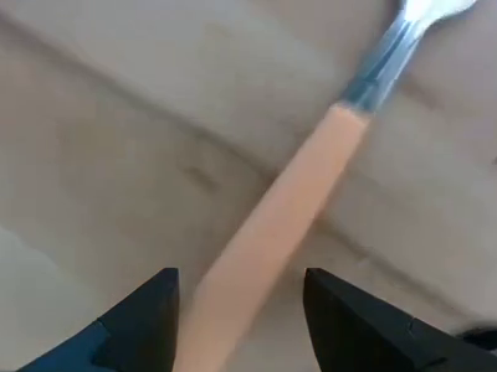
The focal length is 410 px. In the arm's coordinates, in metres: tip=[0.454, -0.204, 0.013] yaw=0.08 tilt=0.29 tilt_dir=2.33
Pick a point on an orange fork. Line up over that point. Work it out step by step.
Orange fork: pixel (280, 236)
Where the gripper would land: (252, 291)
Offset right in the image ~ 0.006 m
Offset up in the image ~ 0.016 m
Image right, in the arm's axes = (cos(yaw), sin(yaw)) = (cos(0.08), sin(0.08)) = (0.997, 0.080)
Image up, in the arm's axes = (-sin(yaw), cos(yaw)) = (-0.080, 0.997)
Move = offset right * image right + offset up * image up = 0.006 * (0.997, 0.080) + 0.016 * (-0.080, 0.997) = (0.005, 0.016) m
Goal = tip + move = (0.454, -0.204) + (0.005, 0.016) = (0.459, -0.188) m
Length of the move = sqrt(0.005**2 + 0.016**2) = 0.017 m
Lined up before moving (within 0.02 m)? 0.017 < 0.02, so yes
